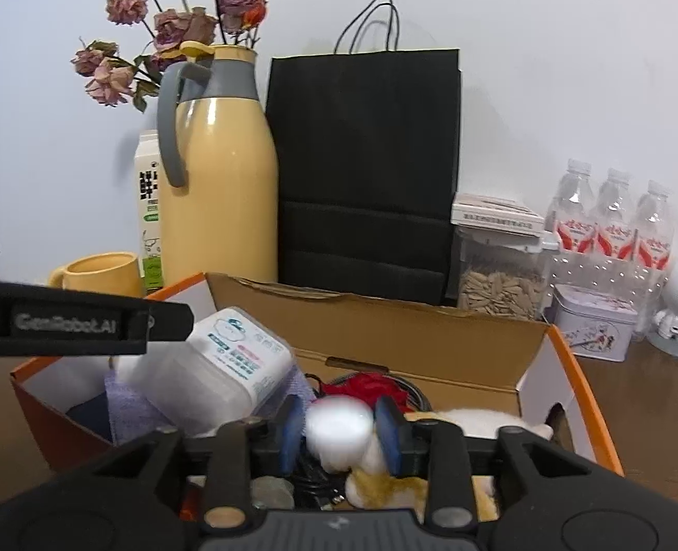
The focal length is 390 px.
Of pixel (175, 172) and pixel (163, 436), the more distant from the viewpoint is pixel (175, 172).
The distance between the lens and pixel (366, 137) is 442 mm.
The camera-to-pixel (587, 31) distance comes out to 387 mm.
